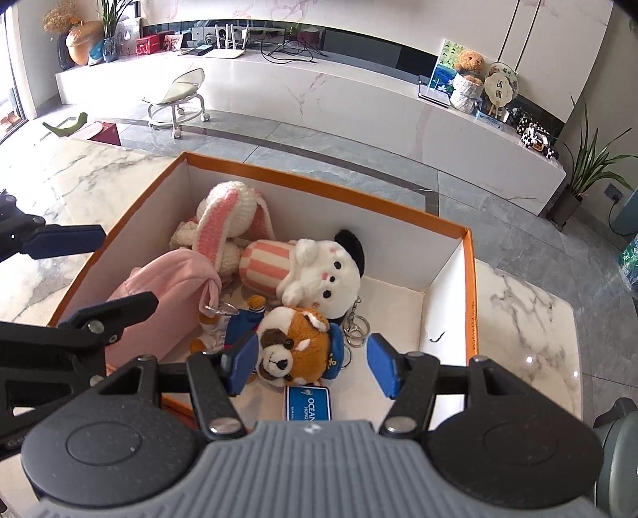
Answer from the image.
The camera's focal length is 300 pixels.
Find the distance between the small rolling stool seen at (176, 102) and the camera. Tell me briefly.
Approximately 1087 mm.
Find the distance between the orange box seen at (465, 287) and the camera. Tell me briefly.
Approximately 225 mm.
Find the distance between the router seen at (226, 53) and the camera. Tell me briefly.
Approximately 1157 mm.
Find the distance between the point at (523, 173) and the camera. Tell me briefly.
Approximately 1088 mm.
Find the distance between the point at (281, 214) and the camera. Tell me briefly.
Approximately 290 mm.
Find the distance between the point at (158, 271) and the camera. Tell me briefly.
Approximately 191 mm.
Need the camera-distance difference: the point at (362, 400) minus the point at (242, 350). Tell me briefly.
Roughly 150 mm.
